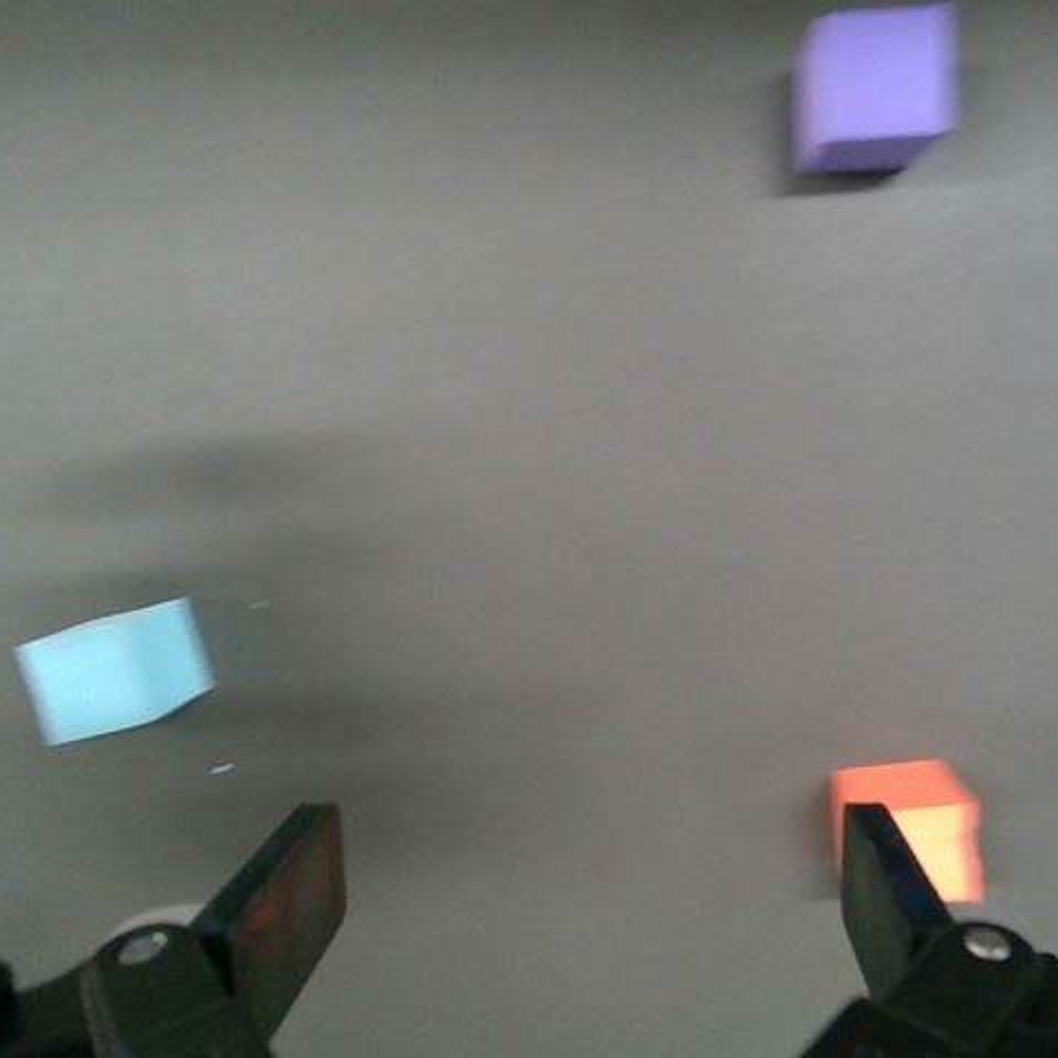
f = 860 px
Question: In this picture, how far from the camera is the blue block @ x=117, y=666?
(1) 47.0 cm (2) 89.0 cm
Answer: 1

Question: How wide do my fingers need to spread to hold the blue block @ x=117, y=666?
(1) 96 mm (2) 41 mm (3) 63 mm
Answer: 3

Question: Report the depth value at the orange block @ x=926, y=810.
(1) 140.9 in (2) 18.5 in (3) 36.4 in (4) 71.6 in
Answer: 2

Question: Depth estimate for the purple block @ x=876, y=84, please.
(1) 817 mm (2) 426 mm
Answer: 2

